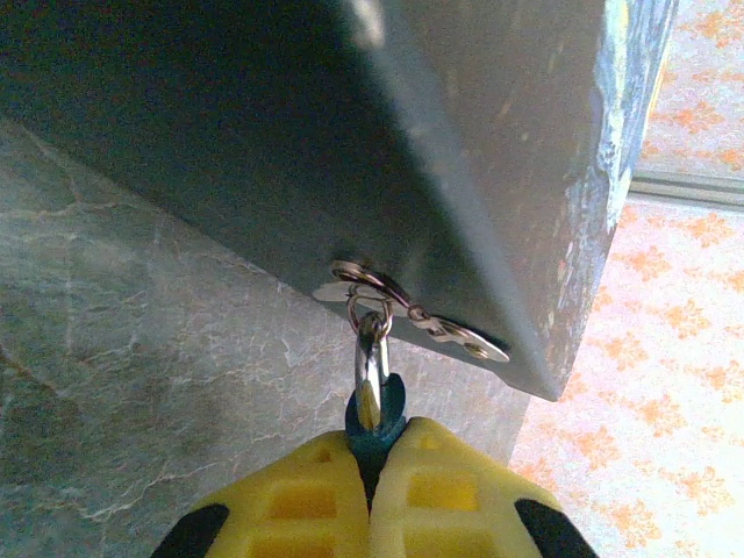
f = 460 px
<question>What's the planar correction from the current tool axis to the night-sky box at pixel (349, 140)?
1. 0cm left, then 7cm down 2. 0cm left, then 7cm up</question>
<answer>2</answer>
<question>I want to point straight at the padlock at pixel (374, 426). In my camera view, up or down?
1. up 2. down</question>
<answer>1</answer>
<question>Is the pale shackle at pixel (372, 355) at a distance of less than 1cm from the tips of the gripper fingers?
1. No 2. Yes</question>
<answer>1</answer>
